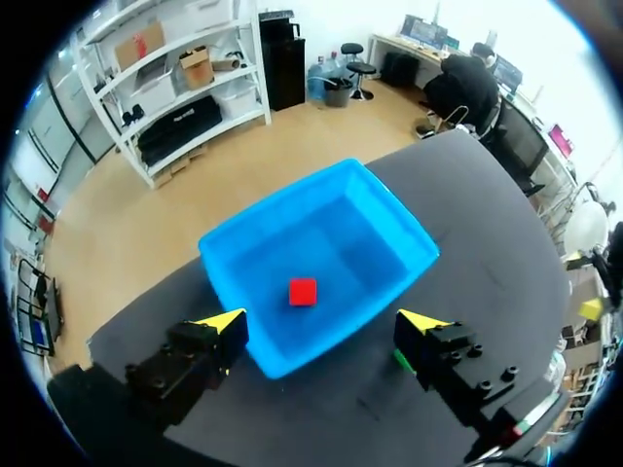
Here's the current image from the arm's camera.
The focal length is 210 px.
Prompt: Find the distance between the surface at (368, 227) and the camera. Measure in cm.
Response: 29.2 centimetres

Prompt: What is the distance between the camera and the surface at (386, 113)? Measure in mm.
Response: 1635 millimetres

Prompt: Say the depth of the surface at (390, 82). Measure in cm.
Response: 186.4 centimetres

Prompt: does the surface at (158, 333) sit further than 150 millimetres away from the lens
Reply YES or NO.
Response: YES

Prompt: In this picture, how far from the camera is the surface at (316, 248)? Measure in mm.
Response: 276 millimetres

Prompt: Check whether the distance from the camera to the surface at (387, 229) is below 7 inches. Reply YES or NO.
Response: NO

